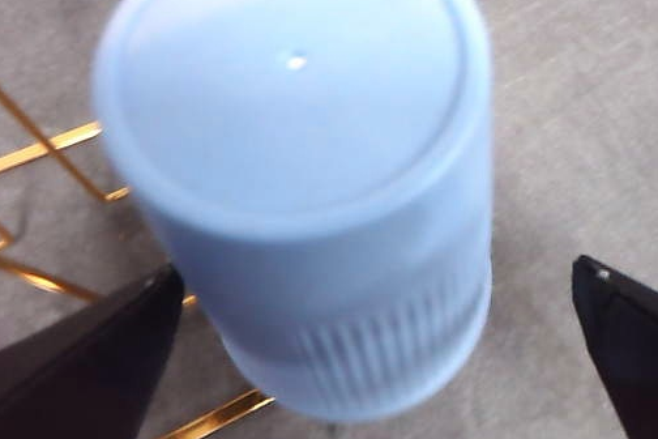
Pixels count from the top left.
Question: how far till the fingertips are even with the gold rack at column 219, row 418
A: 5.7 cm B: 1.8 cm C: 3.9 cm D: 2.7 cm
Answer: C: 3.9 cm

Question: Which way to the gold rack from the tool tip, left or right?
A: left B: right
Answer: A: left

Question: Describe the move, relative to the hand, that would put the fingertips at the pale blue cup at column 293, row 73.
A: 1.2 cm to the left, 5.3 cm down, 3.0 cm back B: 1.2 cm to the left, 5.3 cm up, 3.0 cm back
Answer: B: 1.2 cm to the left, 5.3 cm up, 3.0 cm back

Question: how far is the gold rack off the gripper line vertically in the hand cam
A: 7.7 cm up B: 7.7 cm down
Answer: B: 7.7 cm down

